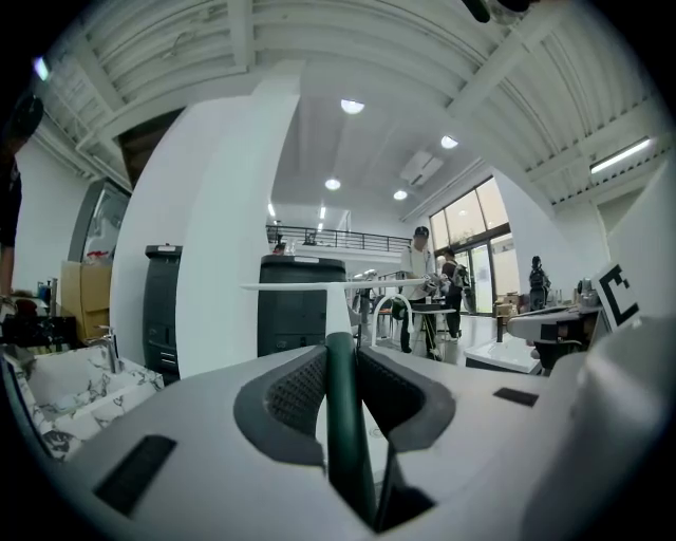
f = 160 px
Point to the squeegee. 340,407
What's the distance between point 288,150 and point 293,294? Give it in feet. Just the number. 17.7
